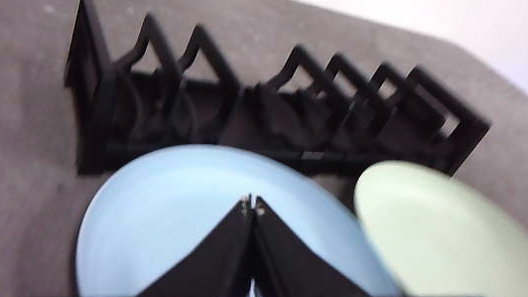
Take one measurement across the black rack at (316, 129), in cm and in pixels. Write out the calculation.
Real span ≈ 40.7 cm
Edges: (65, 80), (458, 165)
Apparent span = √((458 - 65)² + (165 - 80)²) = 402 px
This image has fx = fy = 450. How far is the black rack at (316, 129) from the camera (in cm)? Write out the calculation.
Distance from the camera = focal length × real span / apparent span = 450 × 40.7 / 402 = 45.6 cm
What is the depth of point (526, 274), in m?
0.40
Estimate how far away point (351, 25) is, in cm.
91.0
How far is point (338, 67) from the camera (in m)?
0.48
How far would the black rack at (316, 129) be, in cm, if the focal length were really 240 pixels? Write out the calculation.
Distance from the camera = focal length × real span / apparent span = 240 × 40.7 / 402 = 24.3 cm
